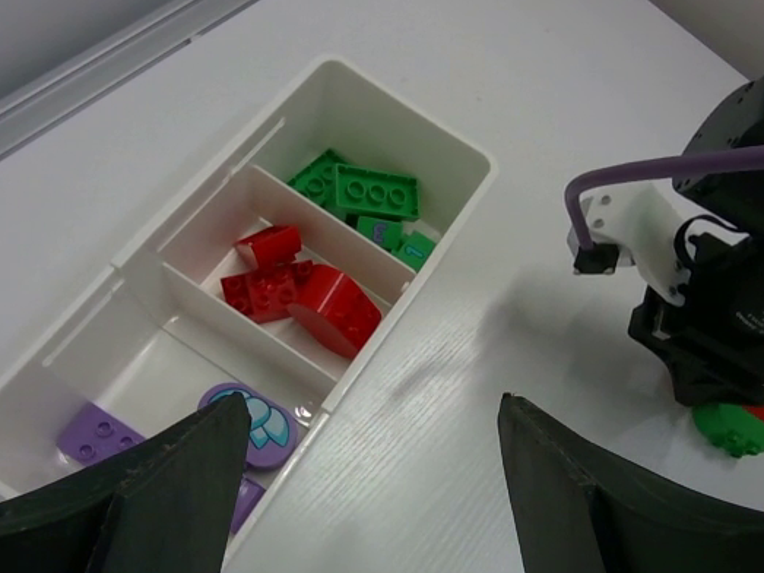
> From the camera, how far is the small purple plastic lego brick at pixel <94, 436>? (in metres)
0.339 m
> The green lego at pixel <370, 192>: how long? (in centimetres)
6.2 cm
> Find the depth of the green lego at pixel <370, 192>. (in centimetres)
39.8 cm
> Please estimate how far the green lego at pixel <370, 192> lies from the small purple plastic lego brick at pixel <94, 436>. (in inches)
9.3 in
